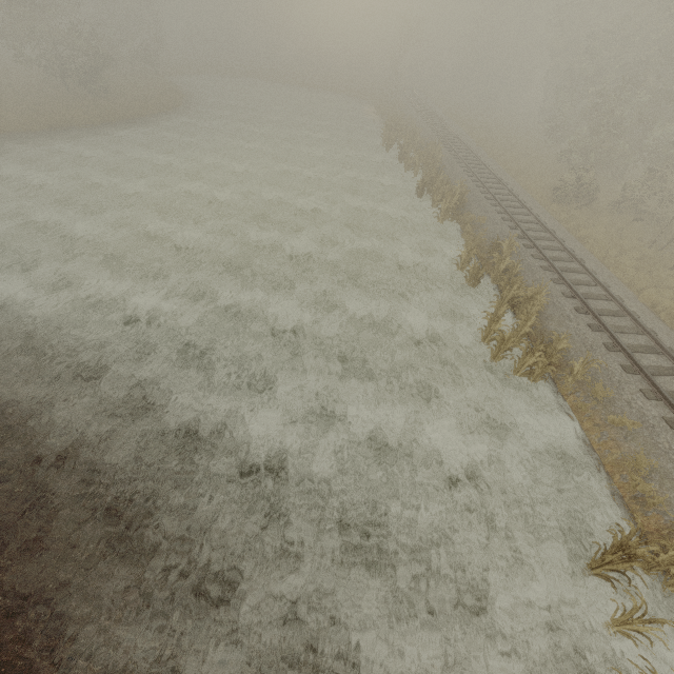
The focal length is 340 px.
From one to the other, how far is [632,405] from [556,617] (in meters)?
6.44

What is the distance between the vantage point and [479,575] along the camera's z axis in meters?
7.24

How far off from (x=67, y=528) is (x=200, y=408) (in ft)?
11.9

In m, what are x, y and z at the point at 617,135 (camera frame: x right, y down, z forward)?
(18.36, -13.19, 22.05)

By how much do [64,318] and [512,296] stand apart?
1679 centimetres

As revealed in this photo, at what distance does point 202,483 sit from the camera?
26.3 ft

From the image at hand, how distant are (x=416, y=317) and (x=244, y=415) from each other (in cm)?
758

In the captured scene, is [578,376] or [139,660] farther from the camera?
[578,376]

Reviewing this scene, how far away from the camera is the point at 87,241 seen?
50.1ft

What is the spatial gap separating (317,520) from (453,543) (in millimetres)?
3118

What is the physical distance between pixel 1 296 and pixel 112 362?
229 inches

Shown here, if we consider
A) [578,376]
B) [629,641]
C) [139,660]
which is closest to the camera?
[139,660]

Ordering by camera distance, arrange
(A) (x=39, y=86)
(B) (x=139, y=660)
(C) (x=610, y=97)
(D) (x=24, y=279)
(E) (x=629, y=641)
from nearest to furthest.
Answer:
(B) (x=139, y=660)
(E) (x=629, y=641)
(D) (x=24, y=279)
(C) (x=610, y=97)
(A) (x=39, y=86)

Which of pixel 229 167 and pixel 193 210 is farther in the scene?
pixel 229 167

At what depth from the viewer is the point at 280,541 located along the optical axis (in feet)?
24.0

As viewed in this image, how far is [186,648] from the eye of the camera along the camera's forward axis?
5.97m

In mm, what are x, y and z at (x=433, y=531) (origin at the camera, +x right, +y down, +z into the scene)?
(2225, 4486, 7781)

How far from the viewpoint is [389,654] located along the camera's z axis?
6.20 m

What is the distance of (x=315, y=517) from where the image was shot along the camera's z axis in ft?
25.4

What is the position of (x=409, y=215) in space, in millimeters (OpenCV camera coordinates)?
(4365, -7360, 20391)

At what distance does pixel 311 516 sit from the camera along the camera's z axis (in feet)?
25.4

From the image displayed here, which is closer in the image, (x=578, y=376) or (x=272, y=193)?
(x=578, y=376)
